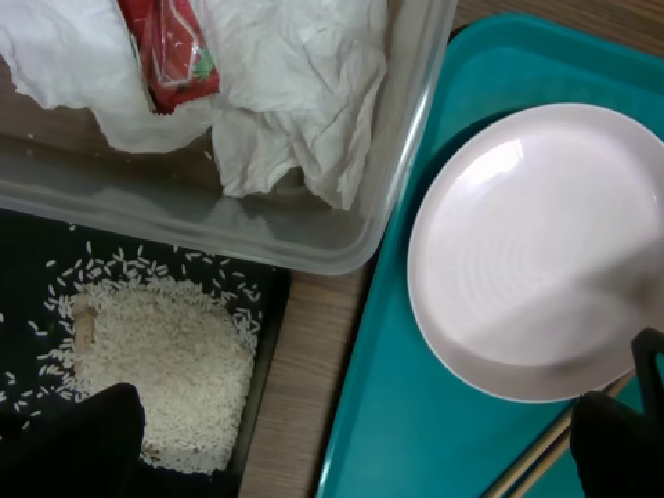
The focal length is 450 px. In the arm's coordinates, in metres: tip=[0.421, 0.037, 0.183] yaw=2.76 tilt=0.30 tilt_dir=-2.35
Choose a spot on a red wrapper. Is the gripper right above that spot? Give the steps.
Red wrapper: pixel (181, 76)
Going straight down, the gripper lands at: (321, 251)
Offset right in the picture: about -0.069 m
Offset up in the picture: about 0.094 m
Picture right, in the arm's axes = (cos(yaw), sin(yaw)) = (cos(2.76), sin(2.76)) = (-0.928, 0.372)
Picture up, in the arm's axes = (-sin(yaw), cos(yaw)) = (-0.372, -0.928)
Move = offset right * picture right + offset up * picture up = -0.069 * (-0.928, 0.372) + 0.094 * (-0.372, -0.928) = (0.029, -0.113) m
Goal = tip + move = (0.421, 0.037) + (0.029, -0.113) = (0.450, -0.076) m
Length of the move = sqrt(0.029^2 + (-0.113)^2) = 0.117 m
Lined up (within 0.02 m)? 0.117 >= 0.02, so no
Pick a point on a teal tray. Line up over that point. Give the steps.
Teal tray: pixel (428, 436)
Going straight down, the gripper lands at: (321, 251)
Offset right in the picture: about 0.075 m
Offset up in the picture: about -0.133 m
Picture right, in the arm's axes = (cos(yaw), sin(yaw)) = (cos(2.76), sin(2.76)) = (-0.928, 0.372)
Picture up, in the arm's axes = (-sin(yaw), cos(yaw)) = (-0.372, -0.928)
Move = offset right * picture right + offset up * picture up = 0.075 * (-0.928, 0.372) + (-0.133) * (-0.372, -0.928) = (-0.020, 0.151) m
Goal = tip + move = (0.421, 0.037) + (-0.020, 0.151) = (0.401, 0.188) m
Length of the move = sqrt((-0.020)^2 + 0.151^2) = 0.152 m
Lined up already (within 0.02 m)? 0.152 >= 0.02, so no
